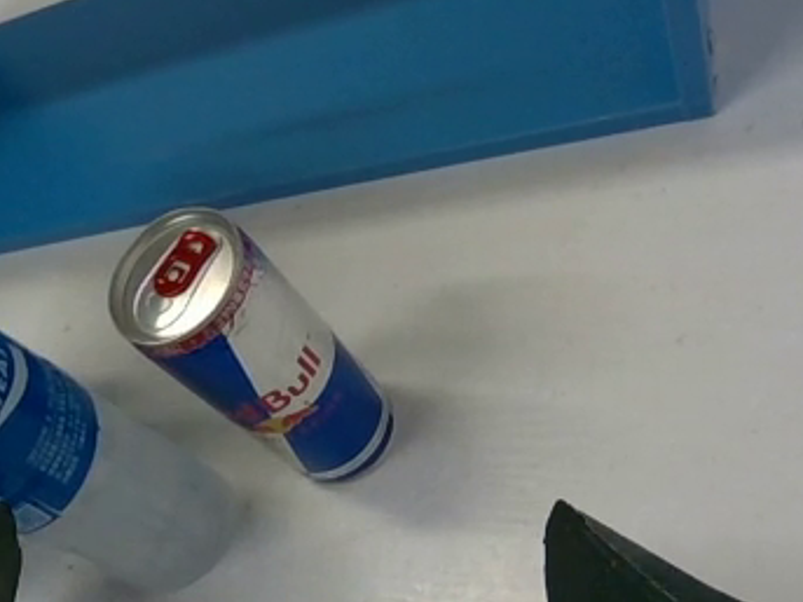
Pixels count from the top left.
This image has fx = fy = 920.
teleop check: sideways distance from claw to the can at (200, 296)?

left: 1.2 inches

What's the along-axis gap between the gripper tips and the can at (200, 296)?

about 5.4 inches

